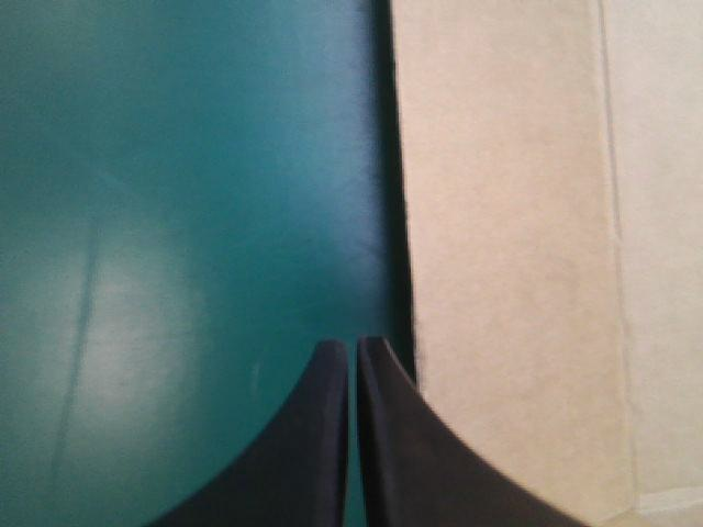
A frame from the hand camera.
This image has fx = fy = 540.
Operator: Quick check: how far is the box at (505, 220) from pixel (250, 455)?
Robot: approximately 173 millimetres
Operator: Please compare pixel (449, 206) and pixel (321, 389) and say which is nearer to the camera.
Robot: pixel (321, 389)
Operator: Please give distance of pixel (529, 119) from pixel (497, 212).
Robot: approximately 41 millimetres
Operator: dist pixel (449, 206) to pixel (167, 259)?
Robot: approximately 116 millimetres
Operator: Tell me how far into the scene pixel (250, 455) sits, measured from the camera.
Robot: approximately 75 millimetres
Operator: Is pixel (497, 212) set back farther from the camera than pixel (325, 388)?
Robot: yes
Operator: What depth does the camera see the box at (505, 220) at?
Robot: approximately 224 millimetres
